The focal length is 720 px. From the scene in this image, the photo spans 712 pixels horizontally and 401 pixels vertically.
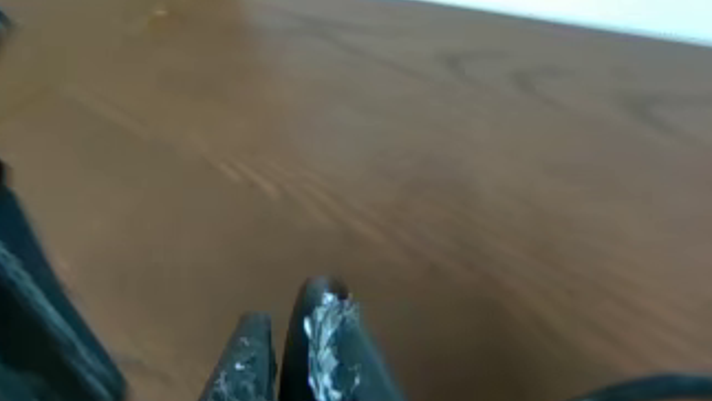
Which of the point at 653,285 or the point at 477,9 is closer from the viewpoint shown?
the point at 653,285

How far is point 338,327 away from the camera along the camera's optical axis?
0.087m

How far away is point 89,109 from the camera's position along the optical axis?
88.6cm

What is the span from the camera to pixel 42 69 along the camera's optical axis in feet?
3.161

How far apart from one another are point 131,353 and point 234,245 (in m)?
0.125

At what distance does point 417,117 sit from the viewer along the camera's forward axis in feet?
2.291

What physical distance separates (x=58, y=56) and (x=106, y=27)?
0.279 feet

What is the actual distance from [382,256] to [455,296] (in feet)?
0.236

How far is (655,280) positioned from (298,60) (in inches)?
18.85

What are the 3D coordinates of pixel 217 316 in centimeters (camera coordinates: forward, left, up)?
(57.2, 11.1, -9.1)

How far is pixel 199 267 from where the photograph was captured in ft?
2.027

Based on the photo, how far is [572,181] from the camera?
1.927 feet

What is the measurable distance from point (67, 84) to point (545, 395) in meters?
0.766

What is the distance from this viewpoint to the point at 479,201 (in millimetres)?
595

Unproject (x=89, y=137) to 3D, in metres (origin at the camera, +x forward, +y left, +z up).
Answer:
(0.828, 0.320, 0.074)

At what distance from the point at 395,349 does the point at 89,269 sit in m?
0.309

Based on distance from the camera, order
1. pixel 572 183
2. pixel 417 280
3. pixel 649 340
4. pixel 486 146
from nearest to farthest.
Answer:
pixel 649 340
pixel 417 280
pixel 572 183
pixel 486 146

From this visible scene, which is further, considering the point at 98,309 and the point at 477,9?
the point at 477,9

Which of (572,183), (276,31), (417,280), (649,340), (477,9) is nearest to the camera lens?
(649,340)

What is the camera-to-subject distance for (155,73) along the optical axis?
90.7cm

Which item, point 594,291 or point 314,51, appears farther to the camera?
point 314,51

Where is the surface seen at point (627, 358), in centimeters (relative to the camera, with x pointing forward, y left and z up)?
(46.8, -16.4, -9.5)

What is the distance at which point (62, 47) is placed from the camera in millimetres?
974
